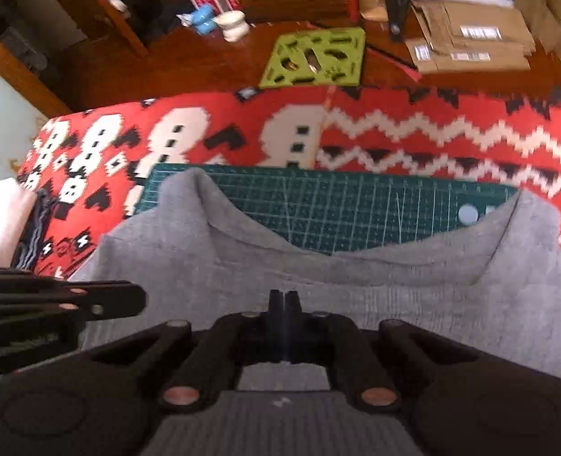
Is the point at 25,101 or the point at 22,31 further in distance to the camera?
the point at 22,31

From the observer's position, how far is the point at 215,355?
0.235 ft

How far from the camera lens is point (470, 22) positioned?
2.671 ft

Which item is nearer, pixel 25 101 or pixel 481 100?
pixel 481 100

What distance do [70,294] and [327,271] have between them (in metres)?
0.139

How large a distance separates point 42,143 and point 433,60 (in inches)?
40.16

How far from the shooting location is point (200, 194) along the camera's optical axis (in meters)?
0.244

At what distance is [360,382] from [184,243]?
7.70 inches

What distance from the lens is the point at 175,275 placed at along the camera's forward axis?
0.229 m

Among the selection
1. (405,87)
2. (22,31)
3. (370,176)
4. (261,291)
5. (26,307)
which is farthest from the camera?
(22,31)

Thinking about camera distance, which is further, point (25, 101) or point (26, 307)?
point (25, 101)

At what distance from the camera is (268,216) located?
238 mm

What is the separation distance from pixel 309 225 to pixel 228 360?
0.159m

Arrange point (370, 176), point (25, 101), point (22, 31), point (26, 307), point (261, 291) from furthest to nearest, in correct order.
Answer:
point (22, 31), point (25, 101), point (370, 176), point (261, 291), point (26, 307)

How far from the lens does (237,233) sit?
8.93 inches

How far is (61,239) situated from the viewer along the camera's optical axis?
311 mm

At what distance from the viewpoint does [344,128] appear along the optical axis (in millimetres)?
253

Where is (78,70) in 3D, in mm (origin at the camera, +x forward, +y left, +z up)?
(1760, 1343, 1032)

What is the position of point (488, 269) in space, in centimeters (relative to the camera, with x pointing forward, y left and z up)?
(16.0, -11.5, -2.4)

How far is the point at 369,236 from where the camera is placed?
20.8 cm

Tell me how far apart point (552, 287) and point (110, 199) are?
1.208ft

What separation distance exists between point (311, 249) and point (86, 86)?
6.398 feet

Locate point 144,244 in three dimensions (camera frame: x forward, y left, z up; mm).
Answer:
(252, 108, -14)
